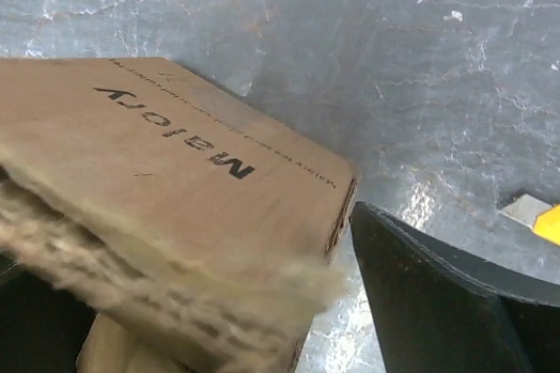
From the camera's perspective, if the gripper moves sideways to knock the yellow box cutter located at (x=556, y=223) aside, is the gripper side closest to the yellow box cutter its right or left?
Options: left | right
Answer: right
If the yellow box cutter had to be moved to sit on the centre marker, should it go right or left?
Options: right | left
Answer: left
